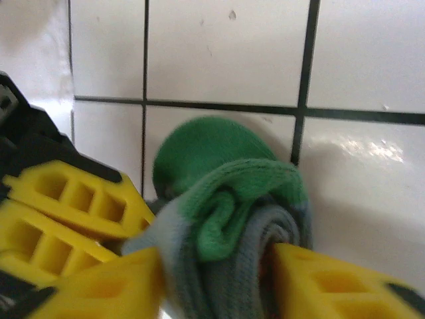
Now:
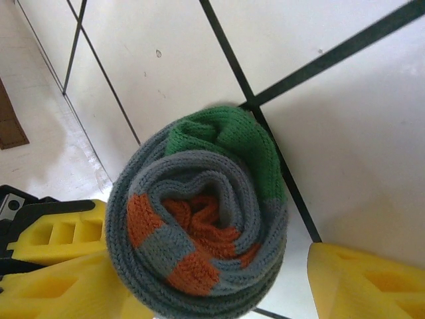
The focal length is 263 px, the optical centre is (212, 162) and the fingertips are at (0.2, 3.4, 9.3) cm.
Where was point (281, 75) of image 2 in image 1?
[341, 105]
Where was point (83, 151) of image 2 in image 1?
[58, 47]
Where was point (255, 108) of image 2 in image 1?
[299, 115]
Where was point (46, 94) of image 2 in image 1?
out of view
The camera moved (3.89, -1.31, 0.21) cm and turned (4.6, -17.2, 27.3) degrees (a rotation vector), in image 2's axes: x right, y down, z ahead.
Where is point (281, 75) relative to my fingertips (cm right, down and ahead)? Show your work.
Same point in image 1: (341, 105)
Lens distortion: small
Without the rotation = (341, 105) rotated by (-4.6, 17.2, -27.3) degrees = (404, 35)
Shift in x = 404 - 281 = 123 px
Pixels from centre = 404 - 212 = 192 px
Depth = (focal length * move right - pixels from centre * move ahead) / shift = (263 * 3.89 - 192 * 0.21) / 123 = (1023.07 - 40.32) / 123 = 982.75 / 123 = 8.0 cm
Right of the camera = (x - centre x) * depth / focal length = (281 - 212) * 8.0 / 263 = 2.1 cm
Down from the camera = (y - centre y) * depth / focal length = (75 - 162) * 8.0 / 263 = -2.6 cm
From the fingertips = (right, down, depth) - fingertips = (2.1, -2.6, 8.0) - (0.2, 3.4, 9.3) = (1.9, -6.0, -1.3) cm
Between the fingers? no
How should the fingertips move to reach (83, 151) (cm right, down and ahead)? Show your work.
Same point in image 1: (58, 47)
Lens distortion: small
Without the rotation = (58, 47) rotated by (-4.6, 17.2, -27.3) degrees = (126, 137)
Shift in x = 126 - 83 = 43 px
Pixels from centre = 126 - 212 = -86 px
Depth = (focal length * move right - pixels from centre * move ahead) / shift = (263 * 3.89 - (-86) * 0.21) / 43 = (1023.07 - (-18.06)) / 43 = 1041.13 / 43 = 24.2 cm
Right of the camera = (x - centre x) * depth / focal length = (83 - 212) * 24.2 / 263 = -11.9 cm
Down from the camera = (y - centre y) * depth / focal length = (151 - 162) * 24.2 / 263 = -1.0 cm
From the fingertips = (right, down, depth) - fingertips = (-11.9, -1.0, 24.2) - (0.2, 3.4, 9.3) = (-12.1, -4.4, 14.9) cm
Between the fingers? no
